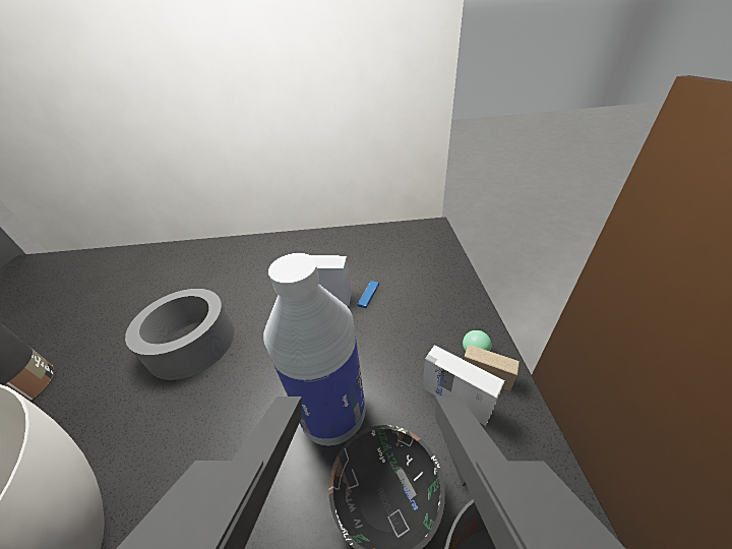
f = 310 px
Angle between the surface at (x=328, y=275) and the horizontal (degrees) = 90
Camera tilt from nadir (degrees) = 51
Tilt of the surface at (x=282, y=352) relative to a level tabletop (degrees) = 61
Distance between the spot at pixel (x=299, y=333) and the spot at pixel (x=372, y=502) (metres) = 0.160
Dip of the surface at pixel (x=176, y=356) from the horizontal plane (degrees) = 90
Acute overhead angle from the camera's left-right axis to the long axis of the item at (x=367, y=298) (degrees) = 68
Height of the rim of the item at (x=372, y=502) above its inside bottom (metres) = 0.027
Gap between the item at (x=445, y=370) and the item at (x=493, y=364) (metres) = 0.021
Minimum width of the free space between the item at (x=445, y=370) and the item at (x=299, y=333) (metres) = 0.062
